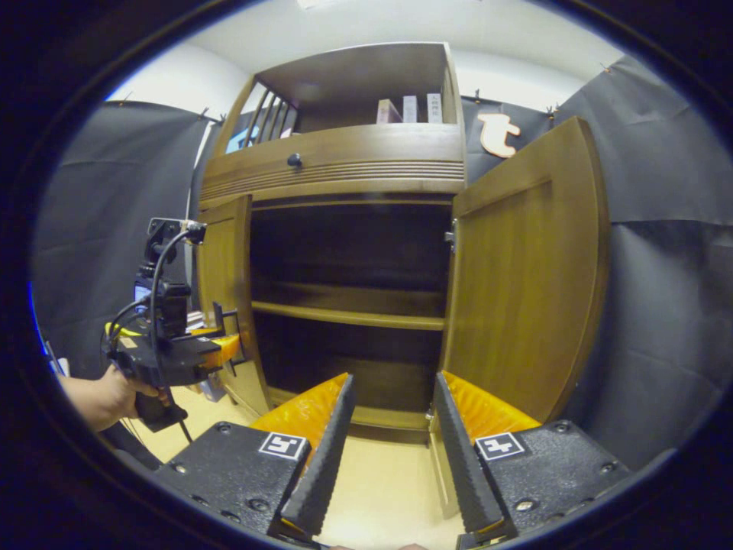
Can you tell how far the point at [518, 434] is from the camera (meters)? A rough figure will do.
around 0.06 meters
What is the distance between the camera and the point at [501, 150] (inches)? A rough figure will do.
around 32 inches
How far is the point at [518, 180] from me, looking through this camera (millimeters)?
around 140 millimeters
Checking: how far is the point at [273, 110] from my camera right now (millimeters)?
around 656 millimeters
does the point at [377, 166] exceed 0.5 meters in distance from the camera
nope
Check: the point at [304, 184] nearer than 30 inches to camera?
yep
